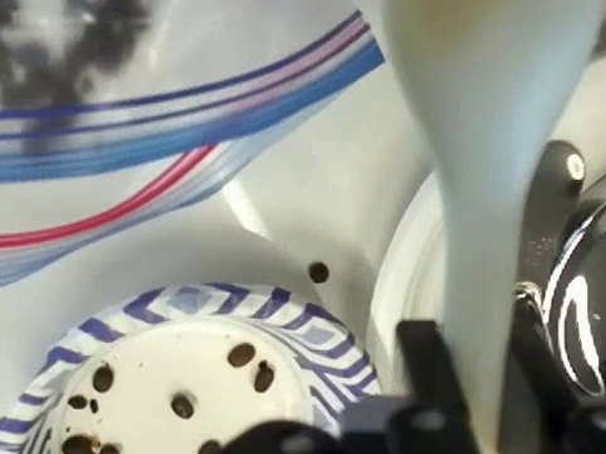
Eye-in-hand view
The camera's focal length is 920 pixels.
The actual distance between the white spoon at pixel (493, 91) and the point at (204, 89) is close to 9.7 cm.
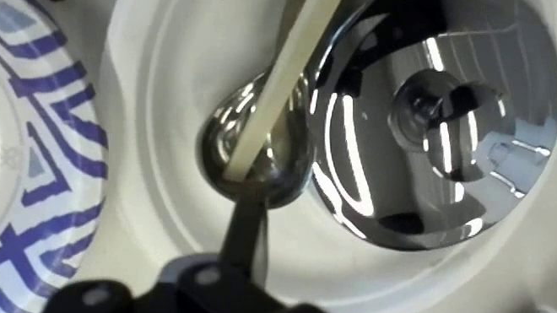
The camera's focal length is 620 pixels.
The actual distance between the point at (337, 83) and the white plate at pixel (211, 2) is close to 5.6 cm.
